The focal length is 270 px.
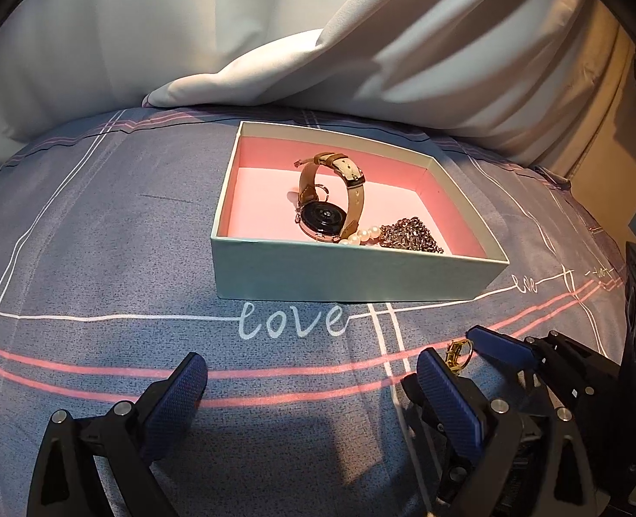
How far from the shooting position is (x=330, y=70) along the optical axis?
0.890 ft

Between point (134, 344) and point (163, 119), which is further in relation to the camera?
point (163, 119)

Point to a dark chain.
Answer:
(412, 236)

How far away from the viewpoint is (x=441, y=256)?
13.9 centimetres

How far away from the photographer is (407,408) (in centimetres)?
12.4

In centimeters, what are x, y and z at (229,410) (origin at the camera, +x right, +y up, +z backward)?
(-4.0, -6.8, -10.1)

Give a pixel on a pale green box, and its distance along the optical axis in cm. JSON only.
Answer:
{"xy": [355, 279], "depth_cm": 14.6}

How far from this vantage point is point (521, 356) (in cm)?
12.5

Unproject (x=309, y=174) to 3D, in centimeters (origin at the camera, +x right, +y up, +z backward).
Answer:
(-0.6, 6.3, -19.2)

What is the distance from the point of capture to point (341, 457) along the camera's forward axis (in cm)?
9.9

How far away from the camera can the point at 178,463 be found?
0.077 metres

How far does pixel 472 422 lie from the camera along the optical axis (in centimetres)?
5.8

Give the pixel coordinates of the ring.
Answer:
(459, 354)

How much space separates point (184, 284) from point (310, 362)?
8.4cm

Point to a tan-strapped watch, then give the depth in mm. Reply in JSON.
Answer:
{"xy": [329, 210], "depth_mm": 205}

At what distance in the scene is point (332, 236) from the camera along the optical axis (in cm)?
19.1

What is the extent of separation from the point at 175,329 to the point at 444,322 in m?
0.170

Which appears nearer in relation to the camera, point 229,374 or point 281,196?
point 229,374

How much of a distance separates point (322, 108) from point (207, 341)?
36.2 cm

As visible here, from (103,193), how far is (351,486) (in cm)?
28.7

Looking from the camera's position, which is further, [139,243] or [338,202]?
[338,202]
